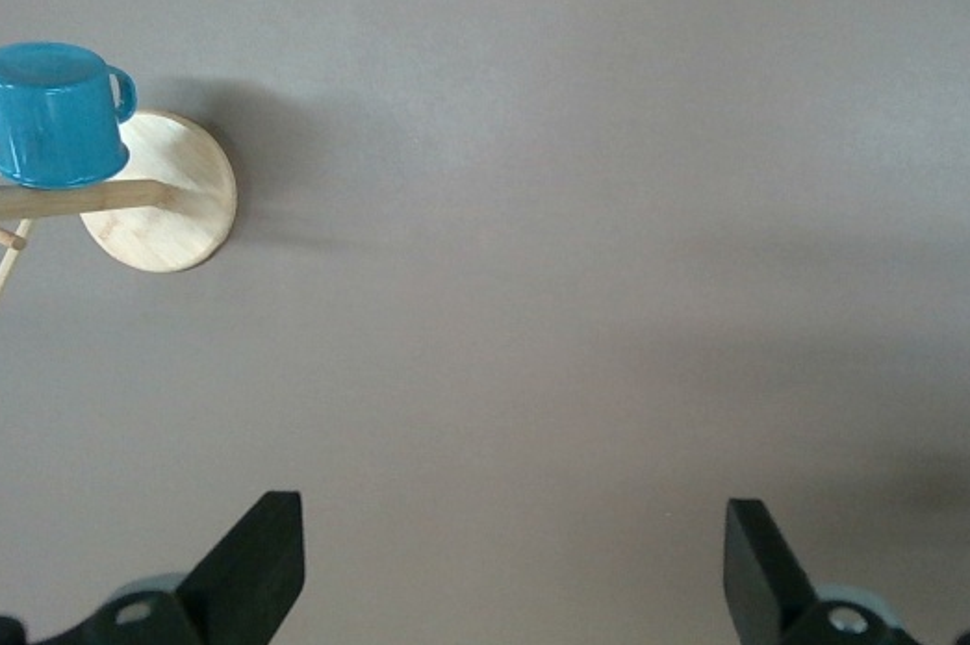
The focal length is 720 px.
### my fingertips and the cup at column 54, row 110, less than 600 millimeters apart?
yes

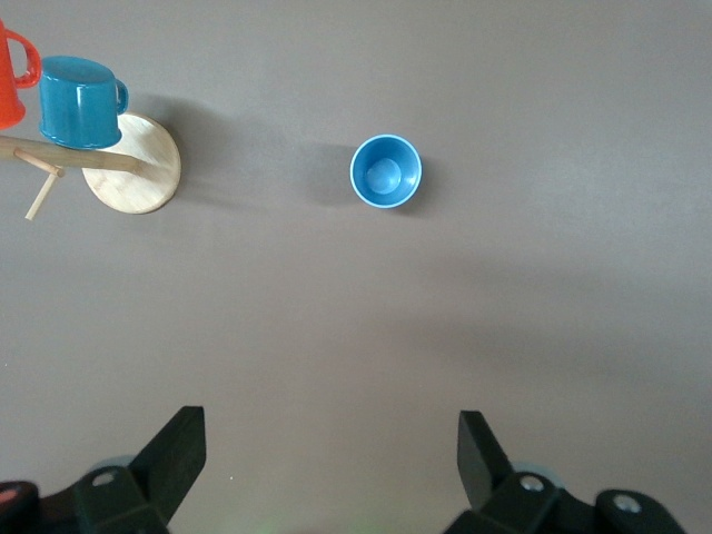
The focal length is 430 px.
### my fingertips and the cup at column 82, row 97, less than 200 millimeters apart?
no

